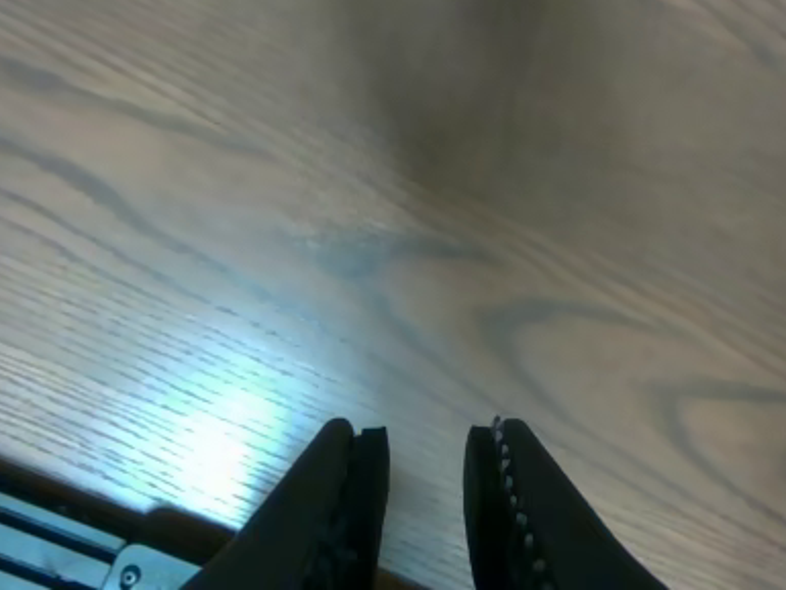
Question: What movement along the gripper's own three axes takes its tips to the metal rail at pixel <17, 519>? No need to be exact. Answer in a sentence.
Answer: Using the gripper's own axes, the move from the fingertips to the metal rail at pixel <17, 519> is 0.20 m to the left, 0.20 m down and 0.15 m forward.

